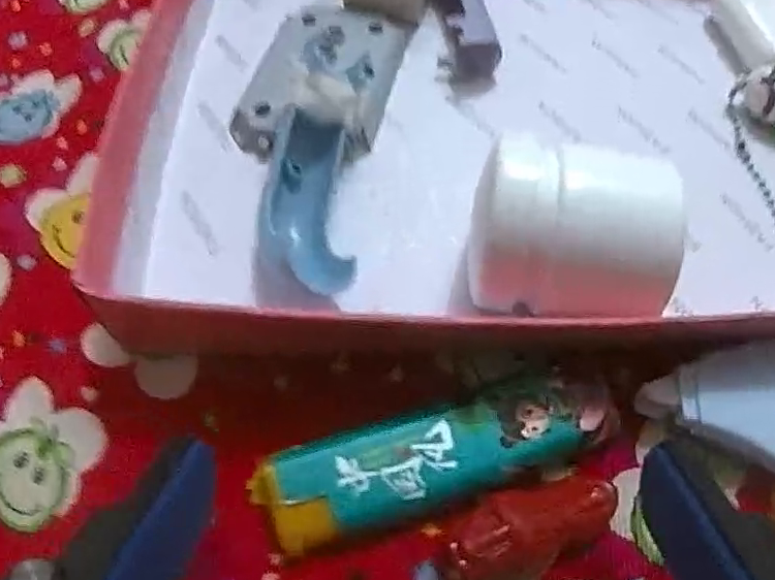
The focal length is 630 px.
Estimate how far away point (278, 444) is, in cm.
14.1
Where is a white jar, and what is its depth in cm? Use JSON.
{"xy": [580, 228], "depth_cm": 12.7}
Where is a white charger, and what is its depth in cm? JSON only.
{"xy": [763, 24], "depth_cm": 20.0}
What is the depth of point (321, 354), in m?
0.142
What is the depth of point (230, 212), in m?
0.167
